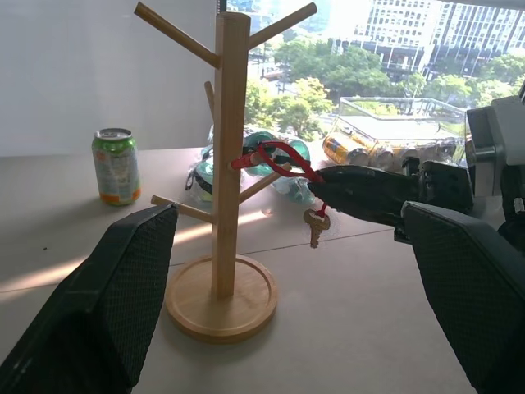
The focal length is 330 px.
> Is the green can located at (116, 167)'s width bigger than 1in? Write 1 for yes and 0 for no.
1
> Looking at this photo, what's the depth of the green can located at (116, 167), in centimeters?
Looks like 47.2cm.
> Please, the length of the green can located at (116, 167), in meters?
0.116m or so.
